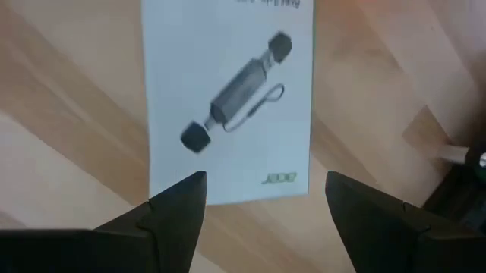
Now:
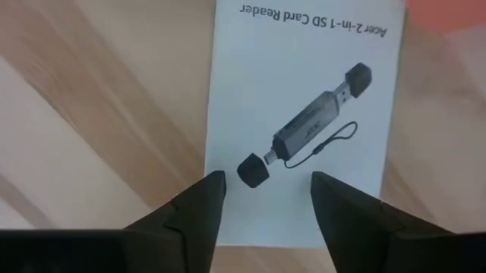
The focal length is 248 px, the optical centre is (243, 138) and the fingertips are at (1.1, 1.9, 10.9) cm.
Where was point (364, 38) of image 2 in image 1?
[280, 9]
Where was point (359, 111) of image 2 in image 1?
[284, 75]
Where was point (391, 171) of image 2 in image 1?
[319, 125]
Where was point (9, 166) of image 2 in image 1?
out of view
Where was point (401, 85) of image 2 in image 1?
[318, 49]
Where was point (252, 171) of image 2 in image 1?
[194, 137]
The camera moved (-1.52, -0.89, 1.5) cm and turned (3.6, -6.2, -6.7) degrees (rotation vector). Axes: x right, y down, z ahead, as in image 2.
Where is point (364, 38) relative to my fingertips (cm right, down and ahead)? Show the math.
Match in image 1: (280, 9)
Lens distortion: small
With the camera's turn undone = (280, 9) rotated by (-3.6, 6.2, 6.7) degrees = (320, 32)
Shift in x = 320 - 364 = -44 px
Pixels from centre = 320 - 243 = 77 px
Depth = (focal length * move right - pixels from centre * move ahead) / shift = (248 * (-1.52) - 77 * 1.5) / (-44) = (-376.96 - 115.5) / (-44) = -492.46 / (-44) = 11.2 cm
Right of the camera = (x - centre x) * depth / focal length = (364 - 243) * 11.2 / 248 = 5.5 cm
Down from the camera = (y - centre y) * depth / focal length = (38 - 138) * 11.2 / 248 = -4.5 cm
Offset = (right, down, depth) - fingertips = (5.5, -4.5, 11.2) - (1.1, 1.9, 10.9) = (4.4, -6.4, 0.3) cm
Between the fingers? no
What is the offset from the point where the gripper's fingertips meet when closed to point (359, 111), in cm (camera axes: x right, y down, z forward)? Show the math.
Match in image 1: (284, 75)
Lens distortion: small
With the camera's turn undone = (284, 75) rotated by (-3.6, 6.2, 6.7) degrees = (318, 97)
Shift in x = 318 - 359 = -41 px
Pixels from centre = 318 - 243 = 75 px
Depth = (focal length * move right - pixels from centre * move ahead) / shift = (248 * (-1.52) - 75 * 1.5) / (-41) = (-376.96 - 112.5) / (-41) = -489.46 / (-41) = 11.9 cm
Right of the camera = (x - centre x) * depth / focal length = (359 - 243) * 11.9 / 248 = 5.6 cm
Down from the camera = (y - centre y) * depth / focal length = (111 - 138) * 11.9 / 248 = -1.3 cm
Offset = (right, down, depth) - fingertips = (5.6, -1.3, 11.9) - (1.1, 1.9, 10.9) = (4.5, -3.2, 1.0) cm
Between the fingers? no
